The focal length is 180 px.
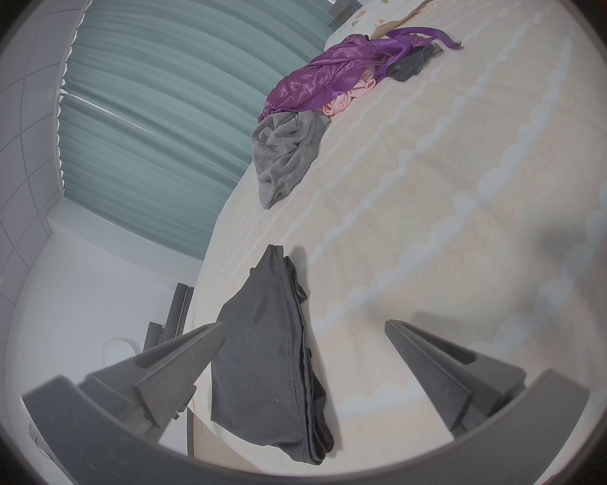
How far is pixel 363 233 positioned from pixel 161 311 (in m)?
3.004

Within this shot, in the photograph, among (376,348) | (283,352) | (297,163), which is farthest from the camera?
(297,163)

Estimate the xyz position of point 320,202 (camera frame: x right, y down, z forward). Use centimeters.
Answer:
(2.3, -5.5, 23.9)

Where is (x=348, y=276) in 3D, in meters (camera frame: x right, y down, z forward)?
(0.041, 0.031, 0.158)

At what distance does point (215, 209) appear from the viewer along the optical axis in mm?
1860

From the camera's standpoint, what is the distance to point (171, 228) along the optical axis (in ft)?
6.524

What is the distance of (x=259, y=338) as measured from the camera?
19.7 cm

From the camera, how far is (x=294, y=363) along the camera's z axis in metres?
0.147

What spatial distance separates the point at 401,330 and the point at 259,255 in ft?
0.984

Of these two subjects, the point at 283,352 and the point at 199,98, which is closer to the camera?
the point at 283,352

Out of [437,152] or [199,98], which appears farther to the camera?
[199,98]

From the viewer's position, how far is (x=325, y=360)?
0.138 metres

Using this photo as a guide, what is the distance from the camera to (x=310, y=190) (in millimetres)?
275

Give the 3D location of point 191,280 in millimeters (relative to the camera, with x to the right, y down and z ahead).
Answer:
(-1632, 562, 2283)

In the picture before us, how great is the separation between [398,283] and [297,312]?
0.345ft

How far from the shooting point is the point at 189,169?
1457 mm

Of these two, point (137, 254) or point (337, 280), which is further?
point (137, 254)

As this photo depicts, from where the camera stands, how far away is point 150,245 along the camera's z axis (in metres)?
2.069

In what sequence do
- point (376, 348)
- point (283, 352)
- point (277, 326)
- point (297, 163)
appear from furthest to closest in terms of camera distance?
point (297, 163) > point (277, 326) > point (283, 352) > point (376, 348)

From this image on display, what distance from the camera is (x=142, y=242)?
1.989 m

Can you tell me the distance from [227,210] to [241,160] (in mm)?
679

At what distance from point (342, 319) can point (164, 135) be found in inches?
75.87

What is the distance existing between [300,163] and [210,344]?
12.08 inches
